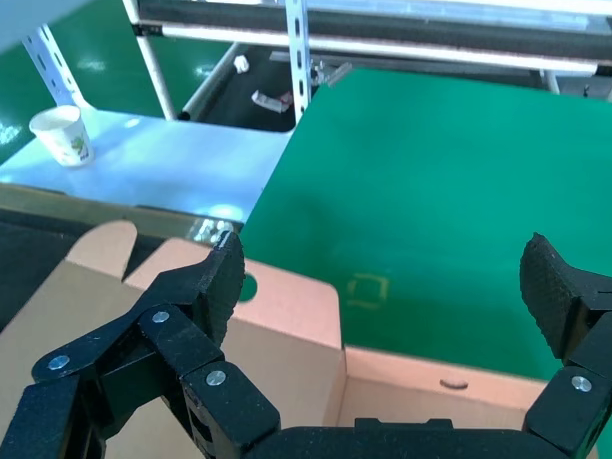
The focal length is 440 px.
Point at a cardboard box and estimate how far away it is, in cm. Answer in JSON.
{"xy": [329, 384], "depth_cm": 28.2}
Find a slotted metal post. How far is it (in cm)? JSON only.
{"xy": [299, 48], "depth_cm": 62.4}
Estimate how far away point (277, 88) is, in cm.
147.8
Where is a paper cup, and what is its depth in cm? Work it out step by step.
Position in the image: (58, 128)
Opposite edges: (51, 109), (69, 166)
Apparent size = √((69 - 51)² + (166 - 109)²) = 60 px
Actual size ≈ 9.6 cm
Distance = focal length · actual size / apparent size = 440 · 9.6 / 60 = 70.4 cm
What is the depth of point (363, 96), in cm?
63.7
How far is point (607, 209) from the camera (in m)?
0.49
